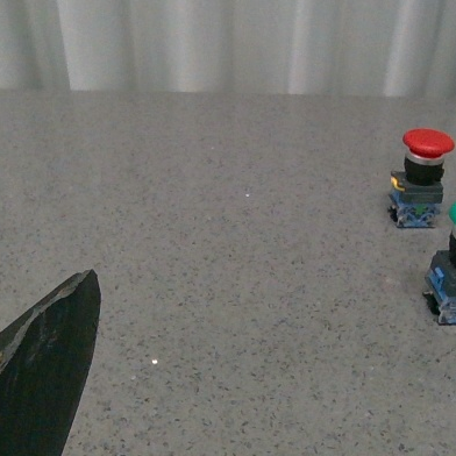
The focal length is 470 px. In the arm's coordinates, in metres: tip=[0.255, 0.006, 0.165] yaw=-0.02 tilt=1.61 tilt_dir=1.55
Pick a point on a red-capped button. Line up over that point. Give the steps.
Red-capped button: at (428, 142)
Where the gripper would land: below the image
Offset right in the image ~ 0.137 m
Offset up in the image ~ 0.248 m
Image right, in the arm's axes = (cos(yaw), sin(yaw)) = (cos(-0.02), sin(-0.02)) = (1.000, -0.020)
Image up, in the arm's axes = (-sin(yaw), cos(yaw)) = (0.020, 1.000)
Move = offset right * image right + offset up * image up = 0.137 * (1.000, -0.020) + 0.248 * (0.020, 1.000) = (0.142, 0.245) m
New position = tip + move = (0.255, 0.006) + (0.142, 0.245) = (0.397, 0.251) m
Distance to move = sqrt(0.142**2 + 0.245**2) = 0.283 m
Already lined up (within 0.02 m)? 0.283 >= 0.02, so no
